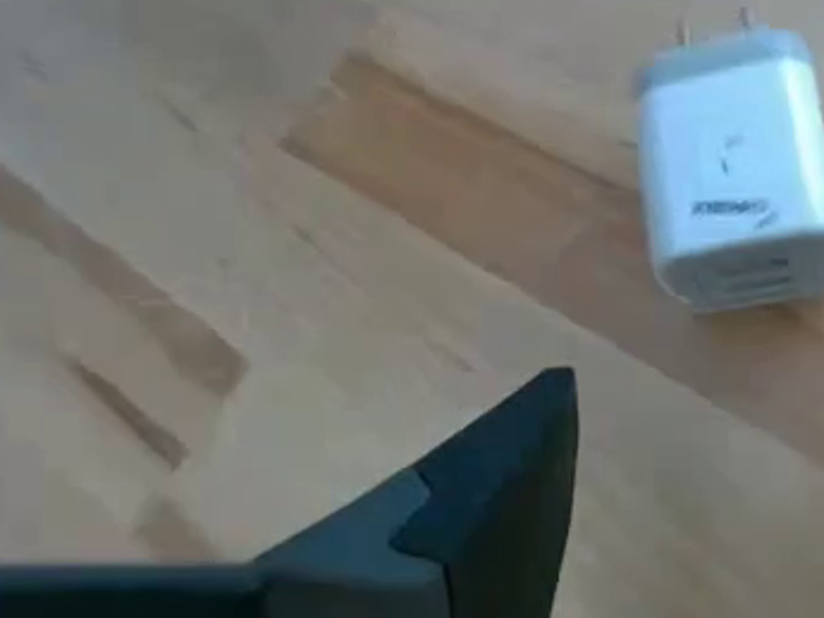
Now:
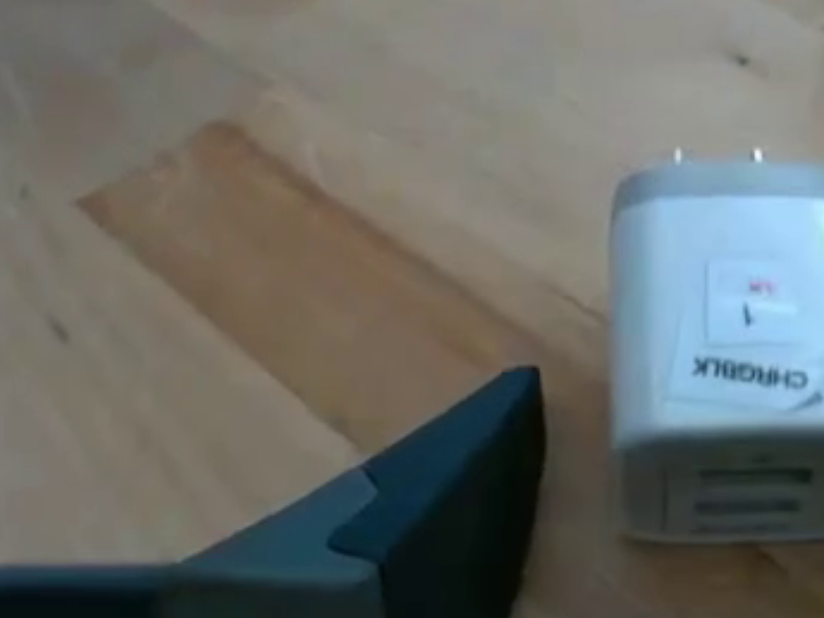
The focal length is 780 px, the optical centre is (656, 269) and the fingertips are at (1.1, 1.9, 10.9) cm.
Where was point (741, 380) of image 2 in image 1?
[724, 213]
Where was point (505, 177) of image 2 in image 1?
[568, 56]
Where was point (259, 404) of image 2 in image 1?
[446, 266]
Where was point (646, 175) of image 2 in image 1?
[651, 67]
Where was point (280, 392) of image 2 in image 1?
[457, 255]
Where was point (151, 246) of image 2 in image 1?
[340, 166]
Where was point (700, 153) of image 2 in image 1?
[703, 24]
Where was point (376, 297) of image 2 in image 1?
[498, 174]
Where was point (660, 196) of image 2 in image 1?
[661, 85]
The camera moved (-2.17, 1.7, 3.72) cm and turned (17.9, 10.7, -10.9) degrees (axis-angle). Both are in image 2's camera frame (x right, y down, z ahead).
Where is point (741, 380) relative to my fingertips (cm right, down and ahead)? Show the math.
Same point in image 1: (724, 213)
Lens distortion: small
Without the rotation = (724, 213) rotated by (-17.9, -10.7, 10.9) degrees = (563, 460)
Disparity in x = 563 - 741 = -178 px
Pixels from centre = 563 - 656 = -93 px
Depth = (focal length * move right - pixels from centre * move ahead) / disparity = (780 * (-2.17) - (-93) * 3.72) / (-178) = (-1692.6 - (-345.96)) / (-178) = -1346.64 / (-178) = 7.6 cm
Right of the camera = (x - centre x) * depth / focal length = (741 - 656) * 7.6 / 780 = 0.8 cm
Down from the camera = (y - centre y) * depth / focal length = (380 - 269) * 7.6 / 780 = 1.1 cm
From the fingertips = (right, down, depth) - fingertips = (0.8, 1.1, 7.6) - (1.1, 1.9, 10.9) = (-0.3, -0.8, -3.3) cm
Between the fingers? no
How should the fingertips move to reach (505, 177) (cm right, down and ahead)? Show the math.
Same point in image 1: (568, 56)
Lens distortion: small
Without the rotation = (568, 56) rotated by (-17.9, -10.7, 10.9) degrees = (441, 274)
Disparity in y = 274 - 177 = 97 px
Pixels from centre = 274 - 269 = 5 px
Depth = (focal length * move down - pixels from centre * move ahead) / disparity = (780 * 1.7 - 5 * 3.72) / 97 = (1326 - 18.6) / 97 = 1307.4 / 97 = 13.5 cm
Right of the camera = (x - centre x) * depth / focal length = (505 - 656) * 13.5 / 780 = -2.6 cm
Down from the camera = (y - centre y) * depth / focal length = (177 - 269) * 13.5 / 780 = -1.6 cm
From the fingertips = (right, down, depth) - fingertips = (-2.6, -1.6, 13.5) - (1.1, 1.9, 10.9) = (-3.7, -3.5, 2.6) cm
Between the fingers? no
